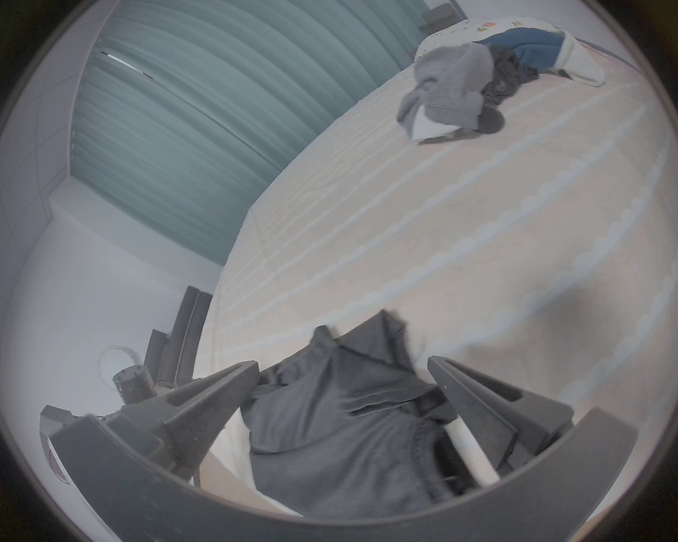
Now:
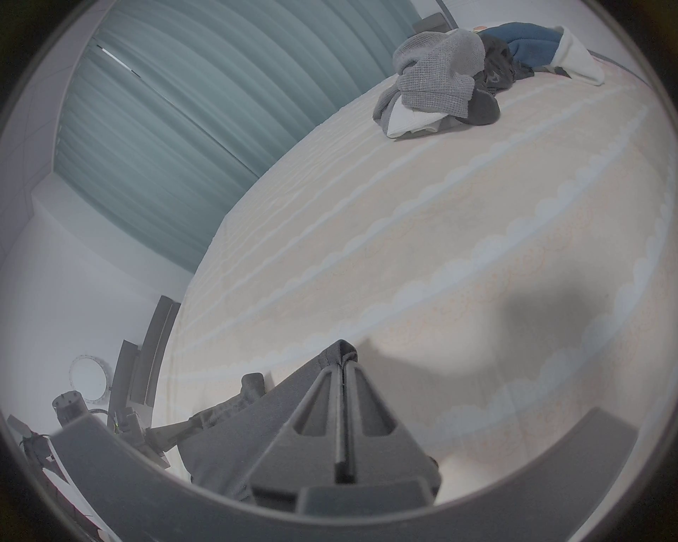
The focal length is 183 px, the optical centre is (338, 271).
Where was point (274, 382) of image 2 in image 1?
[340, 333]
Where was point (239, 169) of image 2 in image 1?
[260, 163]
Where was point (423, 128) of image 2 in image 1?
[442, 135]
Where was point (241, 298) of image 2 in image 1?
[293, 276]
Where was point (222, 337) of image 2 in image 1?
[277, 310]
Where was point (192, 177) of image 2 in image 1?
[214, 172]
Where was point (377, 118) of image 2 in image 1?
[400, 120]
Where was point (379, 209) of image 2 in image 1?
[411, 203]
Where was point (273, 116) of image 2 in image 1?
[291, 110]
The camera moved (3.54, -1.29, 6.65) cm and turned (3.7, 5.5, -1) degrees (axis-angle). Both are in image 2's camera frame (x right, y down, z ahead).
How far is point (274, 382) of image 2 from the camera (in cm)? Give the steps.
Match in image 1: (340, 333)
Lens distortion: too large to triangulate
Estimated depth ≈ 14.6 cm
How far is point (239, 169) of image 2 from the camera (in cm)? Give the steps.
Match in image 1: (260, 163)
Lens distortion: too large to triangulate
Estimated depth ≈ 121.5 cm
